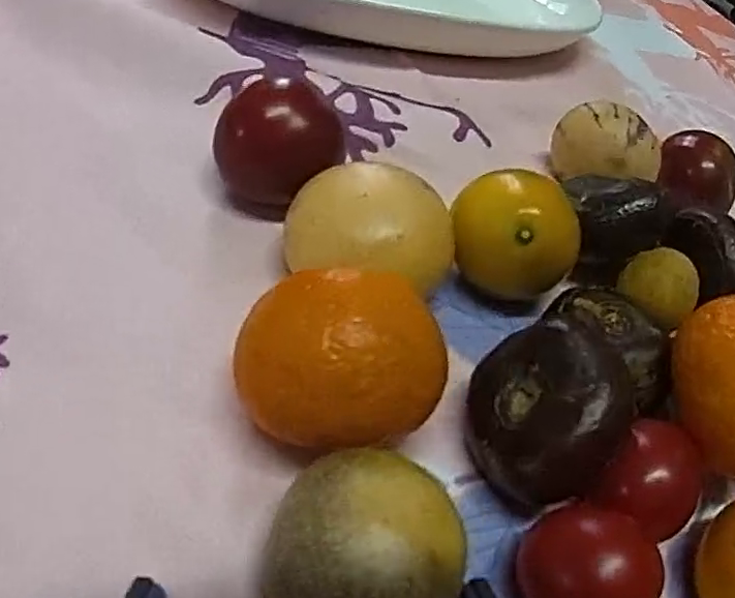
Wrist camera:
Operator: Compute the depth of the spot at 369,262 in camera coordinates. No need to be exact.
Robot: around 158 mm
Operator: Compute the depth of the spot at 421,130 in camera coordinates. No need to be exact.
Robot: around 228 mm
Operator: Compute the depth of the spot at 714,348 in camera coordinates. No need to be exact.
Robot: around 135 mm
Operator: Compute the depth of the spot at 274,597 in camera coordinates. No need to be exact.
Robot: around 107 mm
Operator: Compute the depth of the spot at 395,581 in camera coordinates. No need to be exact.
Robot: around 100 mm
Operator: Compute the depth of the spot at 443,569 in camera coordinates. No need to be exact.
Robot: around 104 mm
